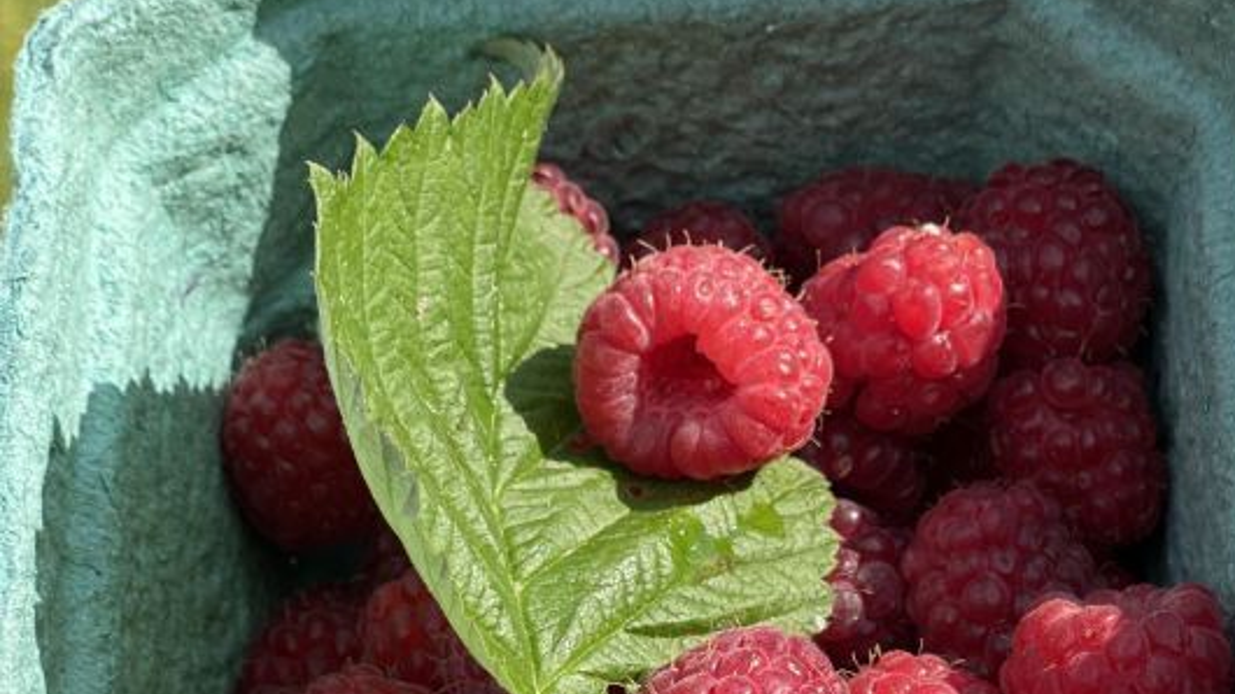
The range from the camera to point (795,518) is twenty-six centimetres.
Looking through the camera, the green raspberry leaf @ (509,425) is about twenty-six centimetres away.
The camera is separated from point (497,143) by twenty-six centimetres.
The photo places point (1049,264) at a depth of twenty-seven centimetres.
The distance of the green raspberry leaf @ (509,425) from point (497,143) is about two centimetres.
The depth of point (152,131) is twenty-six centimetres.
